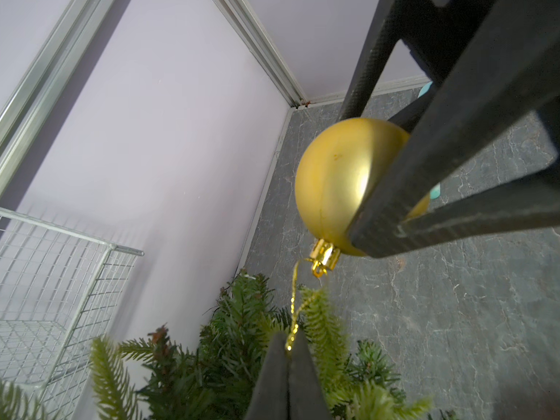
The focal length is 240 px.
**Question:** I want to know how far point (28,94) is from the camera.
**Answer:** Maybe 27.0 centimetres.

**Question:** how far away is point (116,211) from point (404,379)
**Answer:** 45.9 centimetres

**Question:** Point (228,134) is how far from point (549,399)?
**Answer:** roughly 57.5 centimetres

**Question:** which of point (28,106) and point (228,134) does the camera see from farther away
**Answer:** Point (228,134) is further away.

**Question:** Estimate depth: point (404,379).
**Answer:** Estimated at 31.6 centimetres.

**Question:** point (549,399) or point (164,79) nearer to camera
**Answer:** Pretty sure it's point (549,399).

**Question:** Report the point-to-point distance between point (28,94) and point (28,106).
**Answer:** It's about 1.2 centimetres.

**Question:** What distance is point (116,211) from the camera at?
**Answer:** 37.4 centimetres or so.

